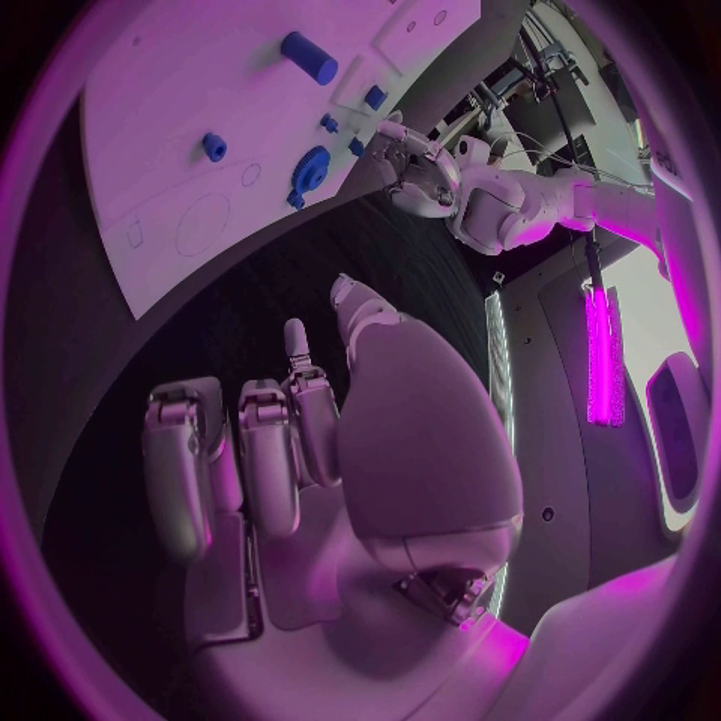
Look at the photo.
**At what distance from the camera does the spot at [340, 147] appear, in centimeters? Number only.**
24.2

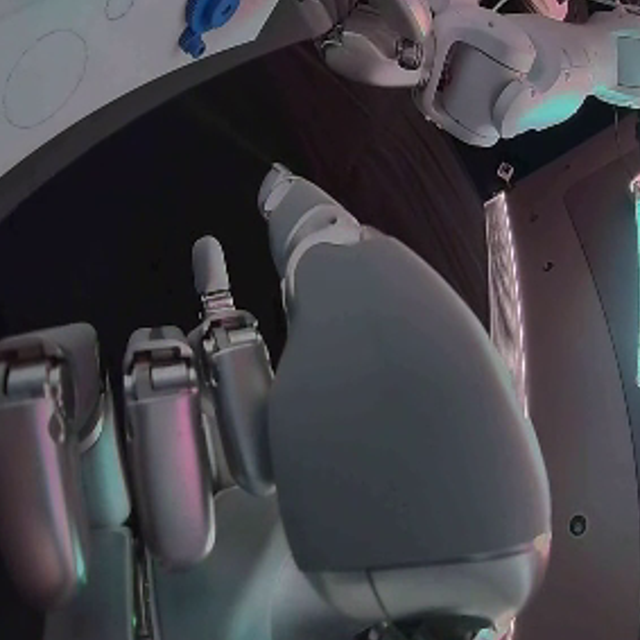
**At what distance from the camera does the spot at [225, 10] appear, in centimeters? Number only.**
20.7

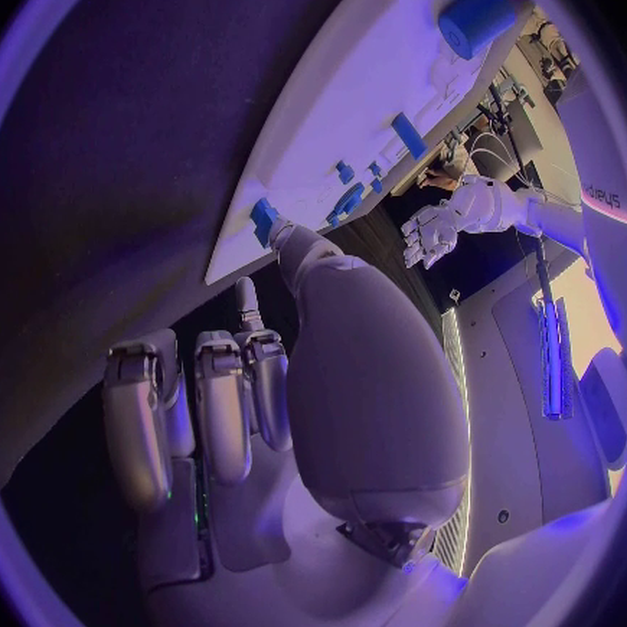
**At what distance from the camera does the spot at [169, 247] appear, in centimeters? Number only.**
10.0

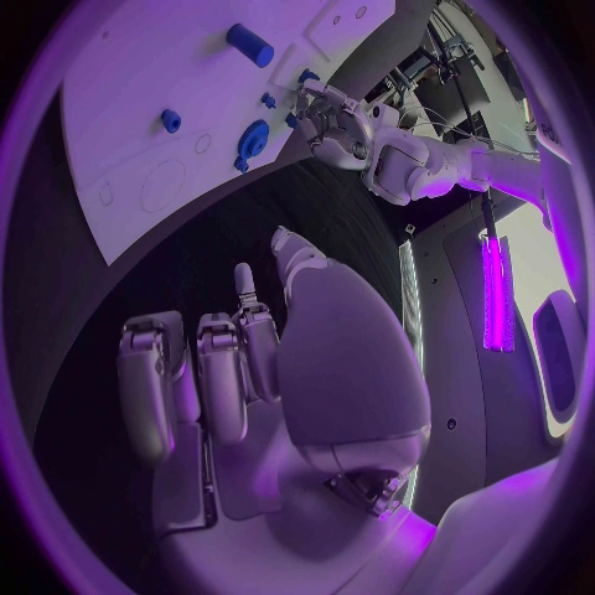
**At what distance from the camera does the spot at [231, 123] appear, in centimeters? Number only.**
16.2

